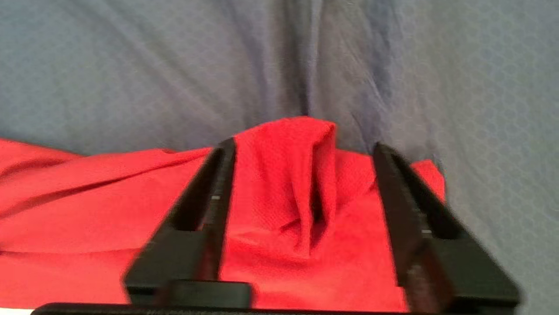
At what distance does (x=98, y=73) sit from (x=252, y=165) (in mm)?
131

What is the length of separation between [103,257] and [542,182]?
0.974ft

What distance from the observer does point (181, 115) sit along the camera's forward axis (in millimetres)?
190

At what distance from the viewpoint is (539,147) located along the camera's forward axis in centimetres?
17.1

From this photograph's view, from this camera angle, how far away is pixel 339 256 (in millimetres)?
180

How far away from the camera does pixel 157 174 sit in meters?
0.182

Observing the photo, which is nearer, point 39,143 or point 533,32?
point 533,32

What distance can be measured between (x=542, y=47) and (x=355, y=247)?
0.531 ft

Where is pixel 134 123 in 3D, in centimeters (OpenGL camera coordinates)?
(-10.1, 2.5, -19.5)

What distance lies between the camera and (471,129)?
0.172m

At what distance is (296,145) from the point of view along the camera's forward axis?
159 mm

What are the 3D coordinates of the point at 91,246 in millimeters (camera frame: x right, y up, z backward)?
(-128, -59, -190)

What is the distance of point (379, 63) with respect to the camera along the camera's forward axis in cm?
17.1

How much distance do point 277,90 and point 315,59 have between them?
29 millimetres

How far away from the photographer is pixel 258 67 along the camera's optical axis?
17.9 cm

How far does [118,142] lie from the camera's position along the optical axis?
0.651 ft

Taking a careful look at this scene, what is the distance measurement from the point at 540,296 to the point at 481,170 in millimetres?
95

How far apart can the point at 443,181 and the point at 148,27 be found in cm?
21.3

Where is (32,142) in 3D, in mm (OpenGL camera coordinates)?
(-182, 12, -205)
